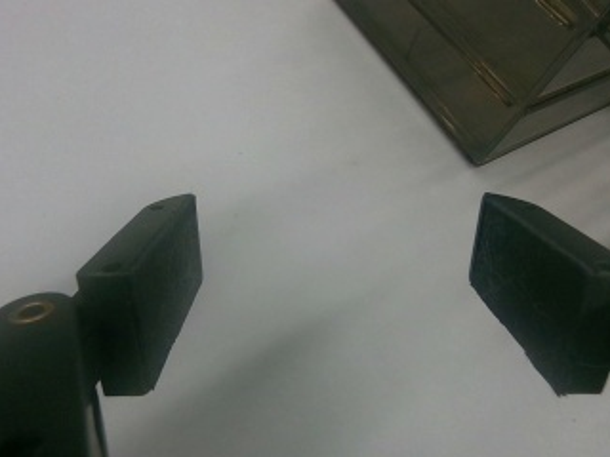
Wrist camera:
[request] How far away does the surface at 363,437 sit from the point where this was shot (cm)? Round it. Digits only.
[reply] 13
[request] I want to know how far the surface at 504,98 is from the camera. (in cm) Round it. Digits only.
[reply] 16
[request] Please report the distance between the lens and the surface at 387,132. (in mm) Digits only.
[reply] 193
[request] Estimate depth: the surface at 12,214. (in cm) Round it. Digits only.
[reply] 15
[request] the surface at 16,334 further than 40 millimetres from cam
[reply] Yes
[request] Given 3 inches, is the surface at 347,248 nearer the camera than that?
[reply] No
